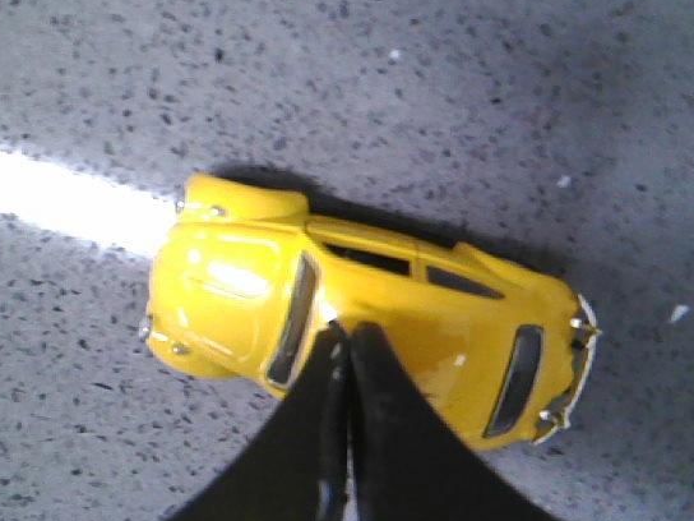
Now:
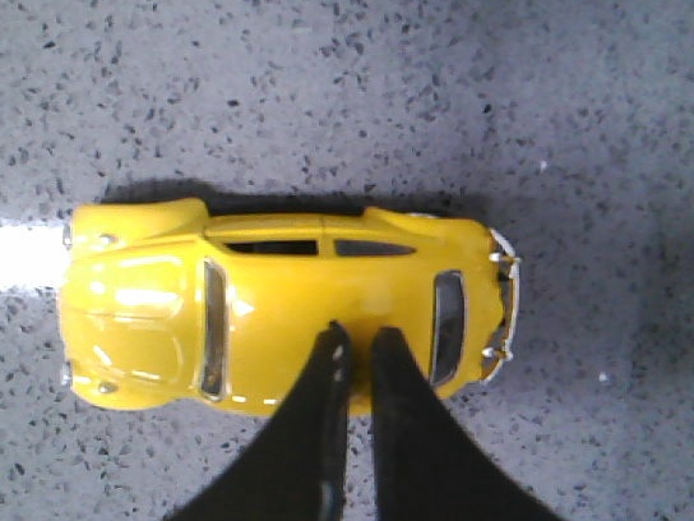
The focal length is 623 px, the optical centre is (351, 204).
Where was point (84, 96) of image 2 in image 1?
[509, 150]
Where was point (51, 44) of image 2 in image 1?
[495, 98]
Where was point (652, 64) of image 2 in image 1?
out of view
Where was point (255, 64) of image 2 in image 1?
[669, 154]
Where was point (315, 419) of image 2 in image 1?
on the gripper
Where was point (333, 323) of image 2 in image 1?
moved
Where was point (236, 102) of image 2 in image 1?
[641, 185]
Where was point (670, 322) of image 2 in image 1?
out of view
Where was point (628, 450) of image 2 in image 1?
out of view
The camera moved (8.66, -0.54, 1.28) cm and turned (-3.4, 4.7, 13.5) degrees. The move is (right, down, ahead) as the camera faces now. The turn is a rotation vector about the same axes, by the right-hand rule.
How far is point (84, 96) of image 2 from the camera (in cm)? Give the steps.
Same point in image 1: (509, 150)
Lens distortion: small
With the camera's turn undone = (509, 150) rotated by (3.4, -4.7, -13.5) degrees = (436, 85)
Disparity in x = 436 − 84 = 352 px
Pixels from centre = 436 − 351 = 85 px
Depth = (focal length × move right − pixels from centre × move ahead) / disparity = (623 × 8.66 − 85 × 1.28) / 352 = (5395.18 − 108.8) / 352 = 5286.38 / 352 = 15.0 cm
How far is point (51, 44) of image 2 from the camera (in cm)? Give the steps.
Same point in image 1: (495, 98)
Lens distortion: small
With the camera's turn undone = (495, 98) rotated by (3.4, -4.7, -13.5) degrees = (411, 37)
Disparity in x = 411 − 51 = 360 px
Pixels from centre = 411 − 351 = 60 px
Depth = (focal length × move right − pixels from centre × move ahead) / disparity = (623 × 8.66 − 60 × 1.28) / 360 = (5395.18 − 76.8) / 360 = 5318.38 / 360 = 14.8 cm
